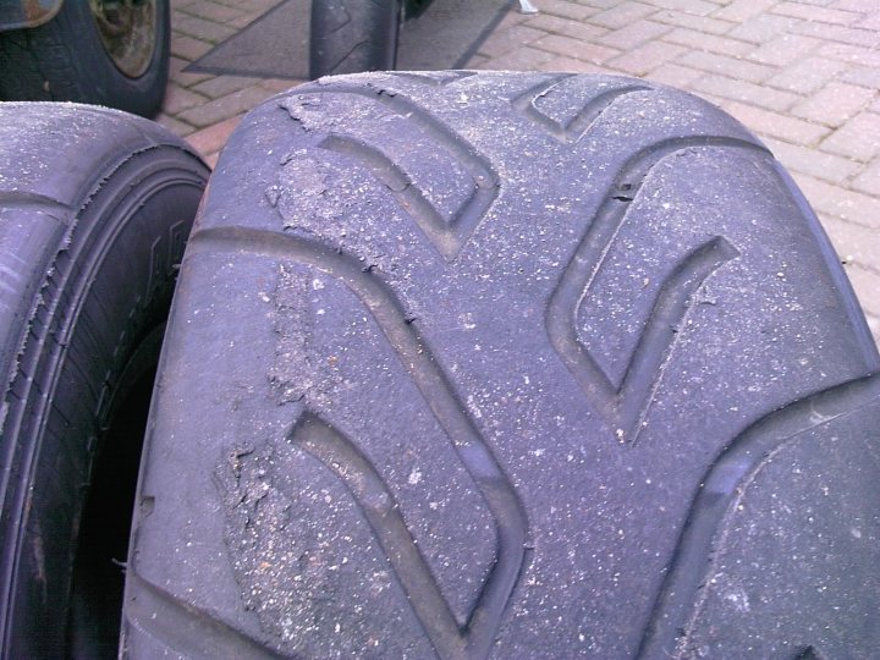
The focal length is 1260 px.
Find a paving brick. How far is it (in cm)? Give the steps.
Pixel: (776, 124)
Endpoints: (721, 106), (824, 136)
Apparent span = sqrt((824 - 721)**2 + (136 - 106)**2) = 107 px
True span ~ 18.5 cm
Distance from the camera = focal length * true span / apparent span = 1260 * 18.5 / 107 = 217.9 cm
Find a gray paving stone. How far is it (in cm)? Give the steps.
Pixel: (746, 92)
Endpoints: (694, 82), (798, 100)
Apparent span = sqrt((798 - 694)**2 + (100 - 82)**2) = 106 px
True span ~ 19.0 cm
Distance from the camera = focal length * true span / apparent span = 1260 * 19.0 / 106 = 225.8 cm
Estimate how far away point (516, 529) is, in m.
1.134
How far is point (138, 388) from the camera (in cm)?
137.2
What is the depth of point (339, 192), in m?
1.250
